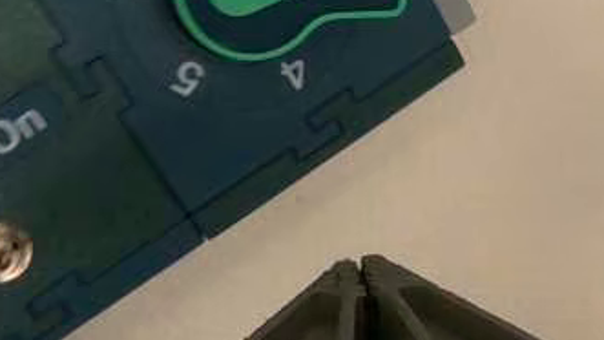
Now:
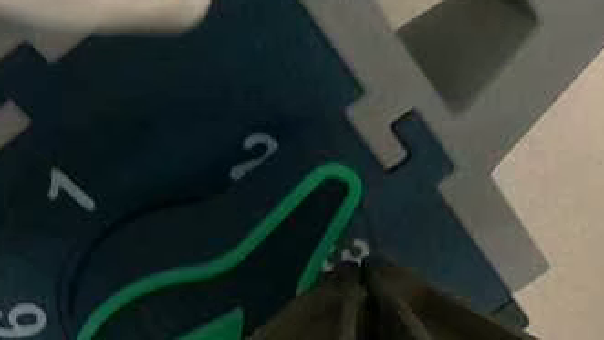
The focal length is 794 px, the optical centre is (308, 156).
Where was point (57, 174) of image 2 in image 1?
out of view
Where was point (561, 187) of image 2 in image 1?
[495, 101]
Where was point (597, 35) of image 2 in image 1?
out of view
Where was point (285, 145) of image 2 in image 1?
out of view
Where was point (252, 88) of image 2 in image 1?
out of view
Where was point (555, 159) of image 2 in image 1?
[490, 76]
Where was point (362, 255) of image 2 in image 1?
out of view
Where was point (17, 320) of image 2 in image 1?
out of view
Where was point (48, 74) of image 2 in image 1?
out of view
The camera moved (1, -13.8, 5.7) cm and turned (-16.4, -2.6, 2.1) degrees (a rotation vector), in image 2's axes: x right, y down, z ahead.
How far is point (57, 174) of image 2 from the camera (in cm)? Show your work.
In image 1: out of view, so can't triangulate
Estimated depth ≈ 13.2 cm
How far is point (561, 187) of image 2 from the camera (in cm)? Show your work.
In image 1: (495, 101)
Lens distortion: small
Corrected for the turn = (495, 101) rotated by (16.4, 2.6, -2.1) degrees = (541, -149)
Shift in y = -149 − 187 = -336 px
Pixels from centre = -149 − 156 = -305 px
Depth = (focal length × move down − pixels from centre × move ahead) / shift = (794 × (-13.8) − (-305) × 5.7) / (-336) = (-10957.2 − (-1738.5)) / (-336) = -9218.7 / (-336) = 27.4 cm
